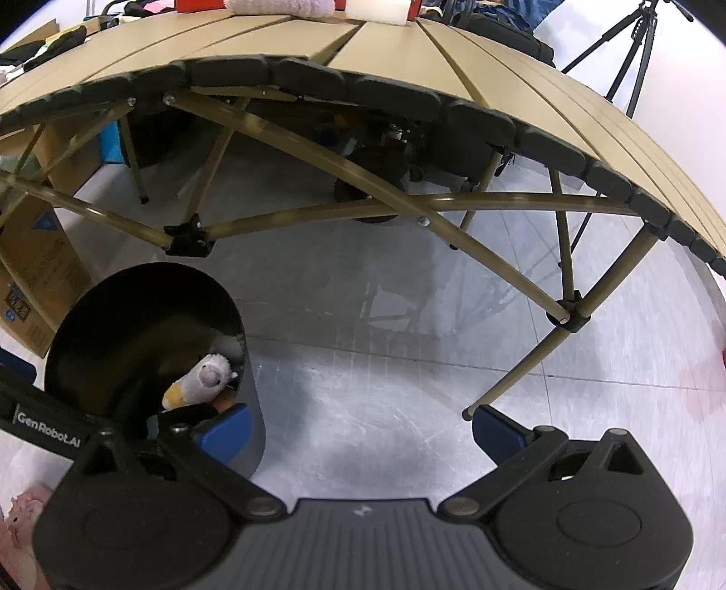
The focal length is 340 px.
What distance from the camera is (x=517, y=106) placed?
4.17 inches

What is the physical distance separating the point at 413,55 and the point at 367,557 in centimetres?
18.9

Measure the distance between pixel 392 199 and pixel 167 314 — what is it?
0.31 meters

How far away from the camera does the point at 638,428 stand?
24.19 inches

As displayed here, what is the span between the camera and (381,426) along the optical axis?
1.757 feet

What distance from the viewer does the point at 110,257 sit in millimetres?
609

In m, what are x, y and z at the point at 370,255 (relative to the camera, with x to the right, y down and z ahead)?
(0.011, -0.158, 0.728)

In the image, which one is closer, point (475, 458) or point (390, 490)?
point (390, 490)

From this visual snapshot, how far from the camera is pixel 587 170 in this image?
10.0 cm

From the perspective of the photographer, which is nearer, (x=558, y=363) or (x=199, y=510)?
(x=199, y=510)

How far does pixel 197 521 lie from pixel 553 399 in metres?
0.72

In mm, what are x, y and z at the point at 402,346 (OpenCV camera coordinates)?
(70, 35, 622)

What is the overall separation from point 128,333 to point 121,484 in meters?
0.38

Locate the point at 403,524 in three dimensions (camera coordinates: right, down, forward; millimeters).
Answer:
(7, 34, 51)

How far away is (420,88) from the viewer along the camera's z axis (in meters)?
0.09

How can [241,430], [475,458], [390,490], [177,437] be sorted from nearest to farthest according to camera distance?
[177,437], [241,430], [390,490], [475,458]

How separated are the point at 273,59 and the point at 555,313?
0.32 m

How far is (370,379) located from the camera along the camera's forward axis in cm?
57.6

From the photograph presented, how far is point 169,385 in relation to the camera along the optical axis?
0.45 meters

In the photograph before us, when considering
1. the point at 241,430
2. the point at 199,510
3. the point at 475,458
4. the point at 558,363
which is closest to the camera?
the point at 199,510

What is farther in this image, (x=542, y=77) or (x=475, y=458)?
(x=475, y=458)

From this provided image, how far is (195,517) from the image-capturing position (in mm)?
48

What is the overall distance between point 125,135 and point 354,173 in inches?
28.34
